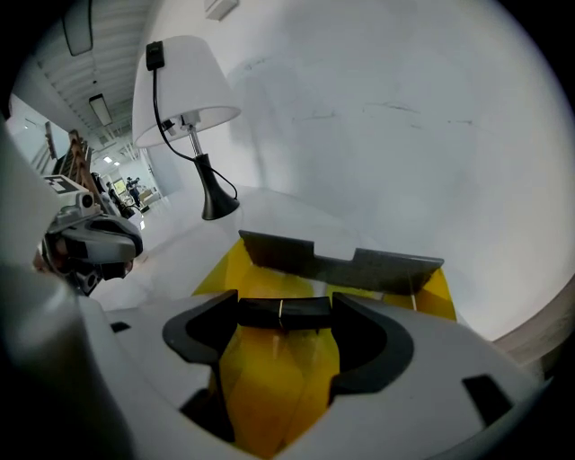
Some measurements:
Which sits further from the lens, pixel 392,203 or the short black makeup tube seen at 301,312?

My answer is pixel 392,203.

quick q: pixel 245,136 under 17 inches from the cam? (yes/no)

Yes.

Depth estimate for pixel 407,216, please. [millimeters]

197 millimeters.

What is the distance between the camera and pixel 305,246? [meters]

Approximately 0.116 meters.

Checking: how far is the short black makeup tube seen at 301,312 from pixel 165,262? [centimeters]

Looks like 25.1 centimeters.

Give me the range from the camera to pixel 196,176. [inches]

About 26.1 inches.

